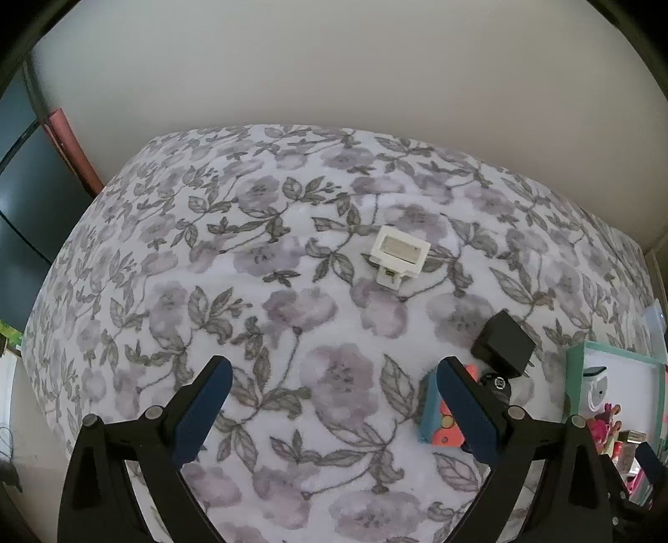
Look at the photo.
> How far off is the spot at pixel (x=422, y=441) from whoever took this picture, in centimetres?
16.7 cm
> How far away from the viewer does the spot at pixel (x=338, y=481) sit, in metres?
0.155 m
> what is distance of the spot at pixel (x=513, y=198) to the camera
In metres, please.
0.298 m
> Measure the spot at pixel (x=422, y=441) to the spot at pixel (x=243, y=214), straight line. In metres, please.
0.315 m
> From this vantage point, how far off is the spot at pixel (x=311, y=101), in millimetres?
396 mm
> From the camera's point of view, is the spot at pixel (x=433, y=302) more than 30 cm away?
no
